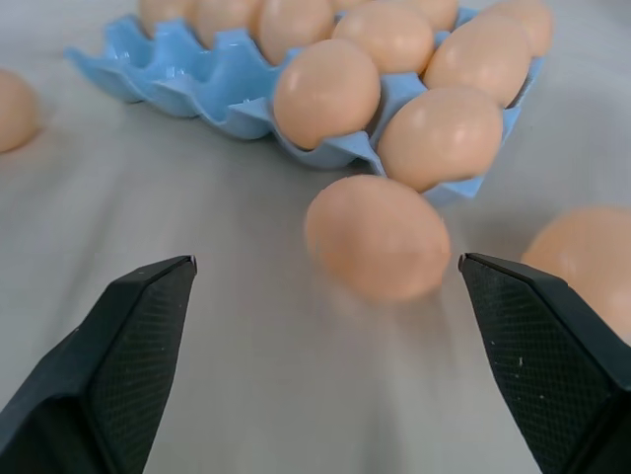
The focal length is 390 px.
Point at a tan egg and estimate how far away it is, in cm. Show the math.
Pixel: (327, 94)
Opposite edges: (273, 111), (377, 72)
Apparent size = √((377 - 273)² + (111 - 72)²) = 111 px
Actual size ≈ 4.9 cm
Depth = focal length × actual size / apparent size = 390 × 4.9 / 111 = 17.2 cm
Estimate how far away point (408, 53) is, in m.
0.191
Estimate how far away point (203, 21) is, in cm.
22.4
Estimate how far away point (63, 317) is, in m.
0.148
